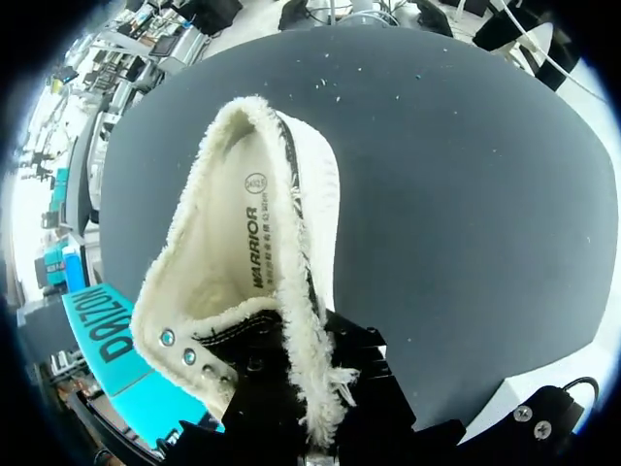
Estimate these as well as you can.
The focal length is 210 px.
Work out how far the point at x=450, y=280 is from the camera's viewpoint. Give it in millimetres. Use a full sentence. The distance from the camera to the point at x=450, y=280 comes out to 136mm.
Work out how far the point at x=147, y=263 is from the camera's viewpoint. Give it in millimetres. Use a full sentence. The distance from the camera to the point at x=147, y=263 comes out to 221mm.
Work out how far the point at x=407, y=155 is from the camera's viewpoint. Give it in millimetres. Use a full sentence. The distance from the camera to the point at x=407, y=155 comes out to 135mm.
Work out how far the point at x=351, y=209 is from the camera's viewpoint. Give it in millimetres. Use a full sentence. The distance from the camera to the point at x=351, y=209 comes out to 149mm.
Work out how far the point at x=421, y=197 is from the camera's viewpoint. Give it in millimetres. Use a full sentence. The distance from the camera to the point at x=421, y=197 comes out to 136mm.
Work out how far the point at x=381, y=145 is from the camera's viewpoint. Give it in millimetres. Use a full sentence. The distance from the camera to the point at x=381, y=145 comes out to 138mm.
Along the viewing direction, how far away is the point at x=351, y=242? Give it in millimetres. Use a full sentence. In camera coordinates, the point at x=351, y=242 has a depth of 152mm.
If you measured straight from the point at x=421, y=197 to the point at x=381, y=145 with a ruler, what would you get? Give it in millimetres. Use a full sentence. The vector from the point at x=421, y=197 to the point at x=381, y=145 has a length of 49mm.
